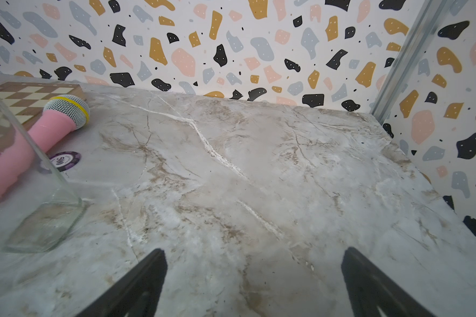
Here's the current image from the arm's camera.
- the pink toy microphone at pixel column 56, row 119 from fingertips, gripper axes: Left: 292 millimetres, up: 13 millimetres, forward: 191 millimetres
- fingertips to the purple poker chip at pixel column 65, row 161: 309 millimetres
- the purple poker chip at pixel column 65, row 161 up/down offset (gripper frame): Down: 32 millimetres
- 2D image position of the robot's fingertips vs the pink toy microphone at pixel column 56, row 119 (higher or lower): Lower
